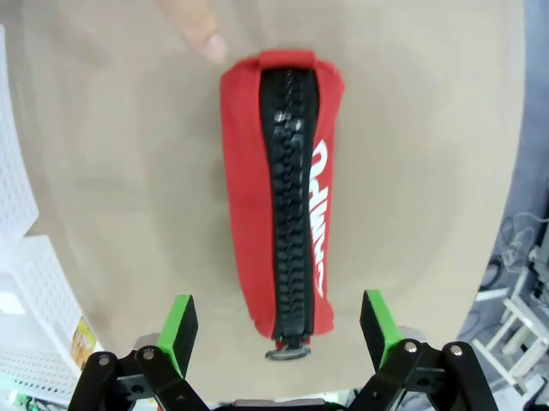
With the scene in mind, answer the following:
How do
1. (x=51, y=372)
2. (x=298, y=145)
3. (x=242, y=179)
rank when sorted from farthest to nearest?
(x=51, y=372) → (x=242, y=179) → (x=298, y=145)

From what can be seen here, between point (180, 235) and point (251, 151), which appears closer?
point (251, 151)

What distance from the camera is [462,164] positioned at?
0.262 metres

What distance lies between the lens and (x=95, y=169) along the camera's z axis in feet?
0.760

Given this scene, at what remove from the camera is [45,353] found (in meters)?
0.323

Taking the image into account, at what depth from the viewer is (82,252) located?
263mm

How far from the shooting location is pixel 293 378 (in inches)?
14.72

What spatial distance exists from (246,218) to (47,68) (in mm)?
211

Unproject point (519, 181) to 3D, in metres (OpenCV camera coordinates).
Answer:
(1.323, -0.149, 1.316)

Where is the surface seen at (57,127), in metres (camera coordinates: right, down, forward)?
(-0.184, -0.070, 0.211)

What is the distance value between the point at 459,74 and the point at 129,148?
0.946 ft

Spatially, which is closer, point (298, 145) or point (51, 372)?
point (298, 145)

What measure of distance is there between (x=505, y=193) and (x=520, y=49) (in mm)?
162

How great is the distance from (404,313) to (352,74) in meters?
0.278

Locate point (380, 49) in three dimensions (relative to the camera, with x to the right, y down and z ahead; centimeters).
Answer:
(8.2, -12.6, 21.2)

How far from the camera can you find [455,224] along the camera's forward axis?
292mm

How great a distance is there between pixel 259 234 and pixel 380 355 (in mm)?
97

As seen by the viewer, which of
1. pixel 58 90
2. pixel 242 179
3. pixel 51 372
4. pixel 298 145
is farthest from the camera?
pixel 51 372

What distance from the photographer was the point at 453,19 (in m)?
0.201

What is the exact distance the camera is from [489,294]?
1.653 m

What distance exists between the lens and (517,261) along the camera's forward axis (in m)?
1.568

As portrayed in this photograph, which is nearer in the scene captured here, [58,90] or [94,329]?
[58,90]

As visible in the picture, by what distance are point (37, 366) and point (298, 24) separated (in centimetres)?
51.4
